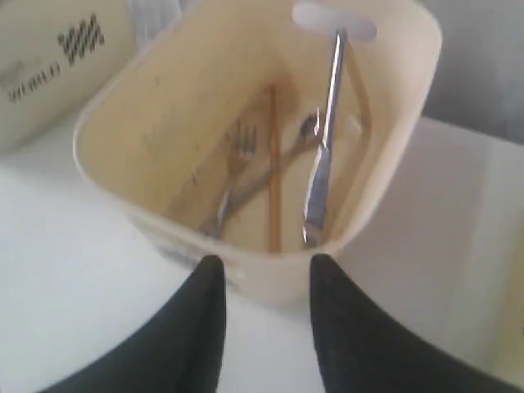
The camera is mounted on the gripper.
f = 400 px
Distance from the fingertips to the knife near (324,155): 295 millimeters.
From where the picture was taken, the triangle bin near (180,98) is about 315 millimeters away.
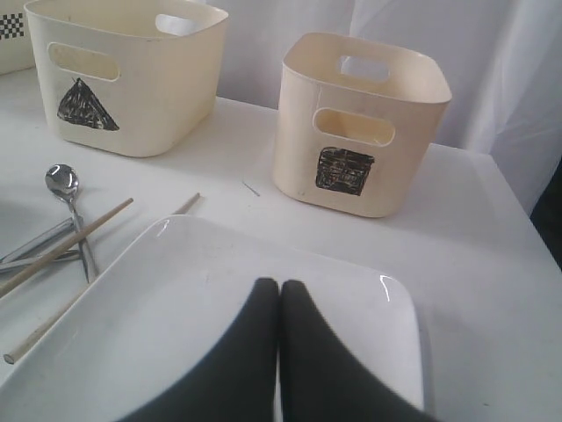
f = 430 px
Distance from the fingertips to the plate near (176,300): 238 millimeters.
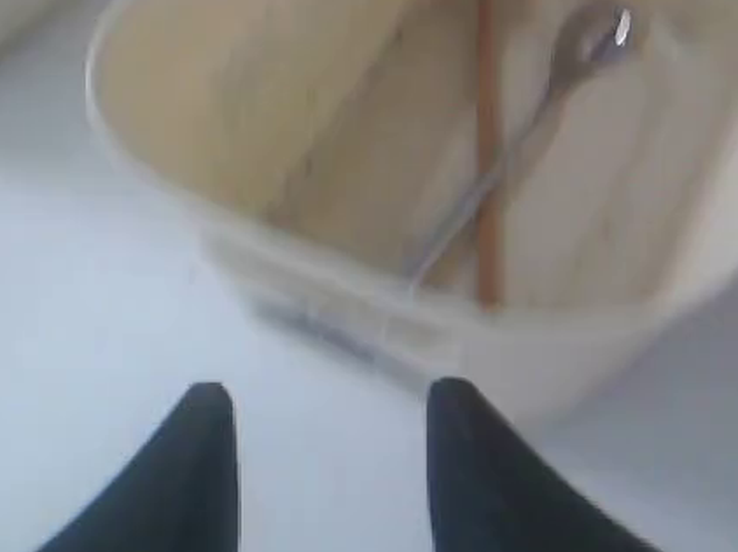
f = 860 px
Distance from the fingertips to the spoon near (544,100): 298 millimeters.
